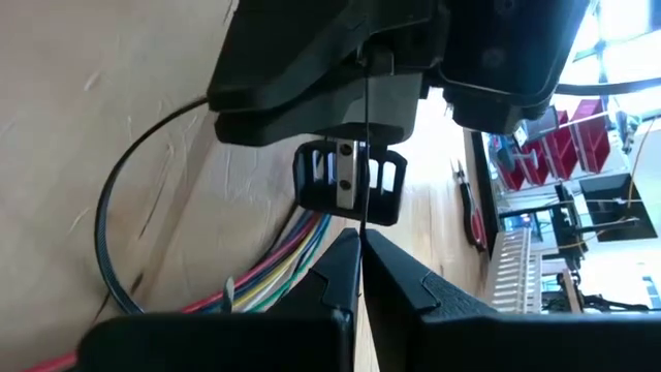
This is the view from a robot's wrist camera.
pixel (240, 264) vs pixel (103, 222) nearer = pixel (103, 222)
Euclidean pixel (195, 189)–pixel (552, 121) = 475.6 cm
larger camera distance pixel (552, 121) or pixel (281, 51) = pixel (552, 121)
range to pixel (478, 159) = 62.0 cm
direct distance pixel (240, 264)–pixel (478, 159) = 57.1 cm
